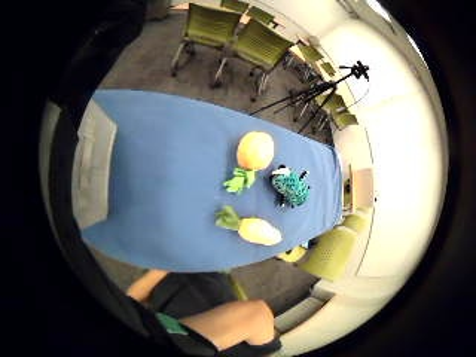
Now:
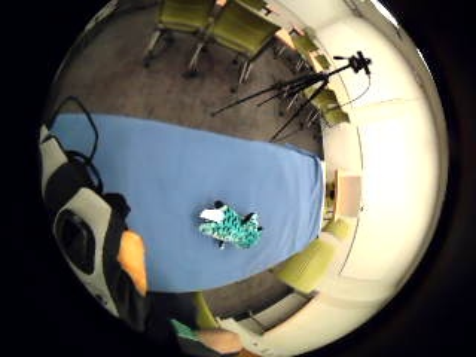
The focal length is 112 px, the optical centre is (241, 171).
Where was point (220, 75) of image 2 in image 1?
[240, 86]
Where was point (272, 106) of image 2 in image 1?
[287, 113]
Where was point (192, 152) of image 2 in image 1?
hidden
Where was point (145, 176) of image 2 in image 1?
[234, 144]
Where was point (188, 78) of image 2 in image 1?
[213, 88]
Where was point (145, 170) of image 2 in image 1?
[234, 140]
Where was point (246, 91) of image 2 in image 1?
[263, 100]
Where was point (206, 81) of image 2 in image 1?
[229, 91]
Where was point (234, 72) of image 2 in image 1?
[251, 83]
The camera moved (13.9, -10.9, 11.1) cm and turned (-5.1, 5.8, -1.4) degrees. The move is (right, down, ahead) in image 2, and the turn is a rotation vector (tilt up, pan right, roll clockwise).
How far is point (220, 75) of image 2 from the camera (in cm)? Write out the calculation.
In image 1: (240, 86)
Lens distortion: too large to triangulate
Estimated depth ≈ 103.3 cm
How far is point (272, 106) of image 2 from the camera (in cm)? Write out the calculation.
In image 1: (287, 113)
Lens distortion: too large to triangulate
Estimated depth ≈ 145.8 cm
